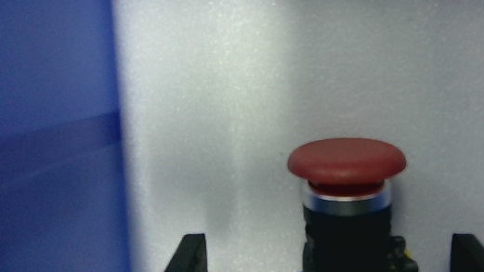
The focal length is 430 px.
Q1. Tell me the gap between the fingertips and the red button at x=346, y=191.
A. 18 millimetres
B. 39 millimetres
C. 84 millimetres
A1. B.

